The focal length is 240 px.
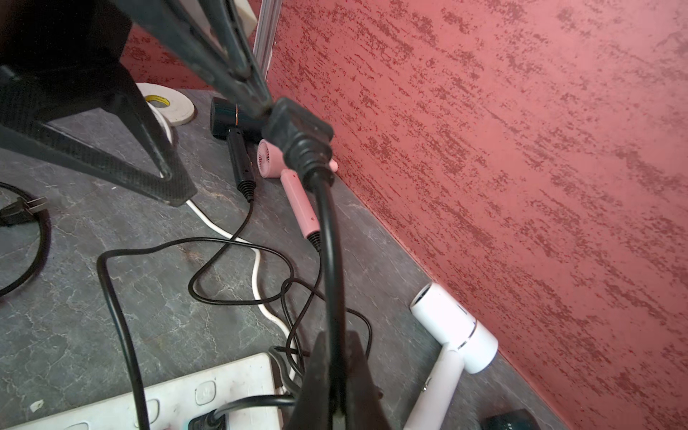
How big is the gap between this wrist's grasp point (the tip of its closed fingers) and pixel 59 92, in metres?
0.16

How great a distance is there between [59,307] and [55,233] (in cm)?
8.9

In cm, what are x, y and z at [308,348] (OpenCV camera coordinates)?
(-3.9, 16.3, 30.7)

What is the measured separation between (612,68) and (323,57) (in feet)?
1.59

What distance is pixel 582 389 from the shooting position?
0.39 metres

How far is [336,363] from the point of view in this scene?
0.242 feet

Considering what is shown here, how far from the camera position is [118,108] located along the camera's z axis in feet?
0.42

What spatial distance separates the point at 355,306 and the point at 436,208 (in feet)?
0.79

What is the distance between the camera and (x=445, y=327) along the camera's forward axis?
36.2cm

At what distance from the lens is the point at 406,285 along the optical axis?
450 mm

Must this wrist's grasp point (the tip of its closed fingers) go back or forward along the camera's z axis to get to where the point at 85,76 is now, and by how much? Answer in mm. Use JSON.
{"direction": "forward", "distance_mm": 20}

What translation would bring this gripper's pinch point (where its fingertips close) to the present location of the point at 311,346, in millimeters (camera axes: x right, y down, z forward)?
(-36, 112, 214)

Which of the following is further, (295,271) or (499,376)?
(499,376)

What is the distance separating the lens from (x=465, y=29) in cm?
36.7

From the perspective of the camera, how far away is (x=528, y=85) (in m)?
0.34

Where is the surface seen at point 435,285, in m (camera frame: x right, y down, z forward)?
(0.156, 0.112, 0.391)

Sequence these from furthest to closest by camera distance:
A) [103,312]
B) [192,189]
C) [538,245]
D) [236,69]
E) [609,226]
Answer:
[538,245], [609,226], [103,312], [192,189], [236,69]

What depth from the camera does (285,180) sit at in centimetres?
43.6

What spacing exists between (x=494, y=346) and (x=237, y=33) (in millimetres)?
444

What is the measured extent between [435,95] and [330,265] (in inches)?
17.45

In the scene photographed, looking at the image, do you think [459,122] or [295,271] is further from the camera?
[459,122]

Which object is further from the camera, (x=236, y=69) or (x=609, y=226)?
(x=609, y=226)

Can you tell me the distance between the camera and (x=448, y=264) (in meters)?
0.49

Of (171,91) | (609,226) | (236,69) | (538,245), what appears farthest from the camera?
(171,91)

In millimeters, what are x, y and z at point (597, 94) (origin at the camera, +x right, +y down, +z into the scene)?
(320, -134, 298)

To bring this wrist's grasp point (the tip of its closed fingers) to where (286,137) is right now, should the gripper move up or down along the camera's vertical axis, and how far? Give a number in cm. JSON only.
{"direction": "up", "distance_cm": 7.4}

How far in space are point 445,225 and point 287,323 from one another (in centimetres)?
33.2
